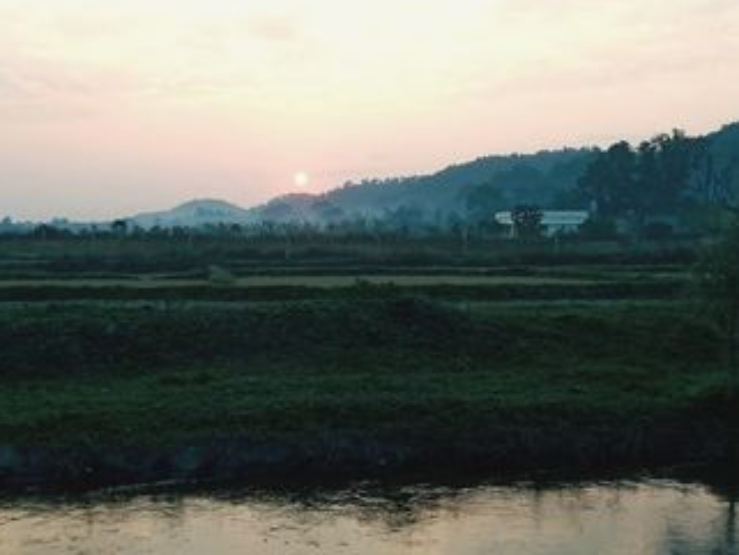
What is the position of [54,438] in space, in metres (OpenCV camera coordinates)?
(-8.70, 4.44, 29.65)

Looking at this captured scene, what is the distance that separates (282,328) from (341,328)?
89.4 inches

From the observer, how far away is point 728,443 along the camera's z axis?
32688 millimetres

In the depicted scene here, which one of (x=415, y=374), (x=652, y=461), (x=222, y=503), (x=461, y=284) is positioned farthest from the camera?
(x=461, y=284)

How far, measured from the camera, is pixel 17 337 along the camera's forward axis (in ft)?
125

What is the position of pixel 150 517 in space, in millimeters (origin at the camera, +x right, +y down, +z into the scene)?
(-5177, 5666, 25463)

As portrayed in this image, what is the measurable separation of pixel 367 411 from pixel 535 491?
20.3 feet

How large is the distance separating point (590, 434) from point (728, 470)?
13.1ft

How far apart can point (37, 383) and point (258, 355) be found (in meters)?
7.74

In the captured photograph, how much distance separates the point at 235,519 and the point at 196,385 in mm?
10284

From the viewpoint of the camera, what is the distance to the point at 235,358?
3863cm

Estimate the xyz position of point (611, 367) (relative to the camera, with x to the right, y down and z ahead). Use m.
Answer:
(8.70, 3.24, 39.15)

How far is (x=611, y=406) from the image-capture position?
3380cm

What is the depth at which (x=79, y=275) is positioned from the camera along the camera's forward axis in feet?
221

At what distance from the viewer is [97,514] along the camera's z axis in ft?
83.9

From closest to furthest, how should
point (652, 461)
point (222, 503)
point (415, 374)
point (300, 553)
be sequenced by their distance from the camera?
point (300, 553) < point (222, 503) < point (652, 461) < point (415, 374)

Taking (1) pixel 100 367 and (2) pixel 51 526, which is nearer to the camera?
(2) pixel 51 526

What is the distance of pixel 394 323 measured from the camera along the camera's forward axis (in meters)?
41.8

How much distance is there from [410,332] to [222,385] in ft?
29.7

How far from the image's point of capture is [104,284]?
58438mm

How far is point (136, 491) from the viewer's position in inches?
1097

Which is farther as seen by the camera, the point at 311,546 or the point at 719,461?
the point at 719,461

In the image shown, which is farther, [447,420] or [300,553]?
[447,420]
